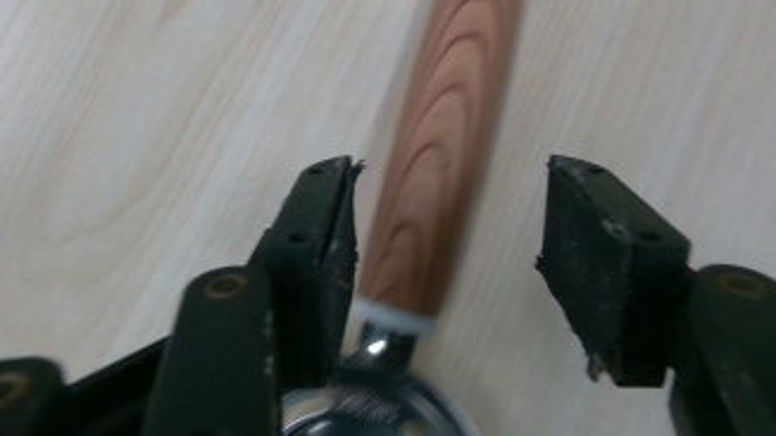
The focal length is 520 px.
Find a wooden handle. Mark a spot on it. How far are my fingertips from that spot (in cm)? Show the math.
Where the fingertips would meet: pixel (453, 194), depth ~ 11.4 cm
Wooden handle: pixel (448, 106), depth ~ 13.9 cm
Forward = object depth - fingertip depth = 13.9 - 11.4 = 2.5 cm
Right of the fingertips ~ 0.1 cm
Down from the fingertips ~ -2.2 cm
Distance = sqrt(forward**2 + right**2 + down**2) = sqrt(2.5**2 + 0.1**2 + (-2.2)**2) = 3.3 cm
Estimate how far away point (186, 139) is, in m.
0.149
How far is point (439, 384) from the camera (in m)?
0.136
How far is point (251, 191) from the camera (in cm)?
14.6
